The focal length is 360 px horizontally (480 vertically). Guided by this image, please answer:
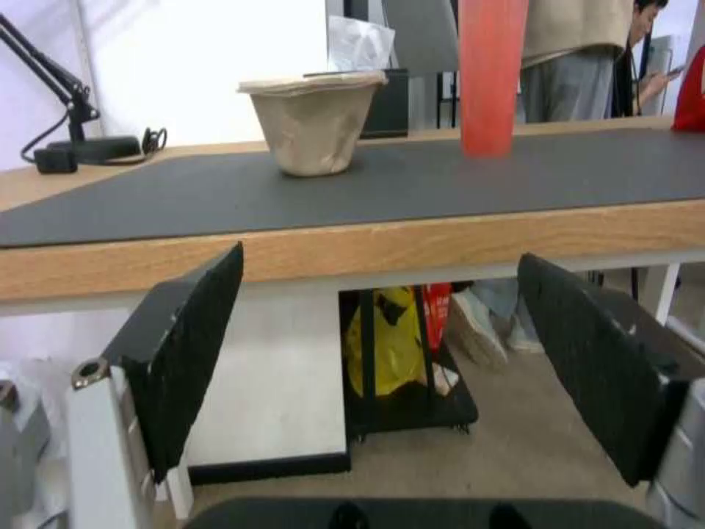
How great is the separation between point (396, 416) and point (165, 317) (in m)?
1.124

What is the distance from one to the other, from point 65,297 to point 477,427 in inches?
47.87

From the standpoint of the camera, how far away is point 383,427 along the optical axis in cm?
111.6

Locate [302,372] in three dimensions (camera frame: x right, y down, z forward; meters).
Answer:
(-0.145, 0.234, 1.021)

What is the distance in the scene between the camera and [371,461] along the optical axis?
3.650 ft

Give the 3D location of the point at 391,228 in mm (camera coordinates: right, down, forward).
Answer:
(24, -16, 217)

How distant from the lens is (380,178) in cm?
32.9

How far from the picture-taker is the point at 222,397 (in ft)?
3.372

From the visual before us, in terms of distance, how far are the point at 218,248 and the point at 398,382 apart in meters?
1.096

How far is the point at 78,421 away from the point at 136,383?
0.040ft

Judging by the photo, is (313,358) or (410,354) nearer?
(313,358)

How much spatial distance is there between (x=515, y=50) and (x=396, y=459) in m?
0.973

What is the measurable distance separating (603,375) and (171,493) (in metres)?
1.207

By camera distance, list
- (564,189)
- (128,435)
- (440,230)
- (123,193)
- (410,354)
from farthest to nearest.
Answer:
1. (410,354)
2. (123,193)
3. (564,189)
4. (440,230)
5. (128,435)

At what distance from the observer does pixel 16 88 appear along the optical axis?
79.0 centimetres

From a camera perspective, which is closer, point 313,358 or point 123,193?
point 123,193

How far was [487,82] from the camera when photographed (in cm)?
37.9

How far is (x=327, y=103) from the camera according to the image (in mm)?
300

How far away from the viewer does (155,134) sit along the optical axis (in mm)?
723

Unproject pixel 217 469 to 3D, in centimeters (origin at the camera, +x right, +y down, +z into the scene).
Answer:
(-41.3, 47.0, 107.0)

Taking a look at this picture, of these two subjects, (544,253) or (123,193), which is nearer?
(544,253)

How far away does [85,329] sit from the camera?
3.139 ft

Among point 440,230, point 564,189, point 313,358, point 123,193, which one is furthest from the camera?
point 313,358
